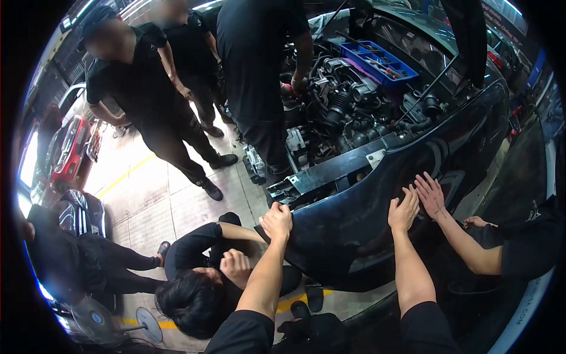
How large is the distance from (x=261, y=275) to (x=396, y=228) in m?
0.403

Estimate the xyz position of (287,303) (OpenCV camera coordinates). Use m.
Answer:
(-0.049, 1.000, 1.110)

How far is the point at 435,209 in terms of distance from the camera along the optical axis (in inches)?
18.85

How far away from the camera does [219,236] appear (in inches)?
32.33

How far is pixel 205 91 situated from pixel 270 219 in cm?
118.9

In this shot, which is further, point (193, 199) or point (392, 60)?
point (193, 199)

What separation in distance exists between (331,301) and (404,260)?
1104 millimetres

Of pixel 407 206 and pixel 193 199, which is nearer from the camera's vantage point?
pixel 407 206

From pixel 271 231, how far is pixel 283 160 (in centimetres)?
41.4

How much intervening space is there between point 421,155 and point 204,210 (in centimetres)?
167.2

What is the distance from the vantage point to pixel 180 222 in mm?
1401

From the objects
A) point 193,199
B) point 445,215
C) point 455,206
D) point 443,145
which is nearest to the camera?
point 445,215

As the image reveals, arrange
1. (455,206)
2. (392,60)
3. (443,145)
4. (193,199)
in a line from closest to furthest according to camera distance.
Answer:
(455,206) < (443,145) < (392,60) < (193,199)

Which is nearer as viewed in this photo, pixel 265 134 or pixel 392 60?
pixel 265 134

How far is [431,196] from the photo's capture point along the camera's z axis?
0.488m

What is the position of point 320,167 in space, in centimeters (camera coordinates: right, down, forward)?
(9.2, -1.6, 64.0)

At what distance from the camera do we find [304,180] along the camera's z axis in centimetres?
62.4

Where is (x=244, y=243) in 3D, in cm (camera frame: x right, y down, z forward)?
(-34.0, 48.4, 112.3)

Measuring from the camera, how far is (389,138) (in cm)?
67.2

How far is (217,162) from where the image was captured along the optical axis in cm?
153.4

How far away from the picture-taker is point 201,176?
1346mm

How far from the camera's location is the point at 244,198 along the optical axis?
57.39 inches

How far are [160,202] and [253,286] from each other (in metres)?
1.776
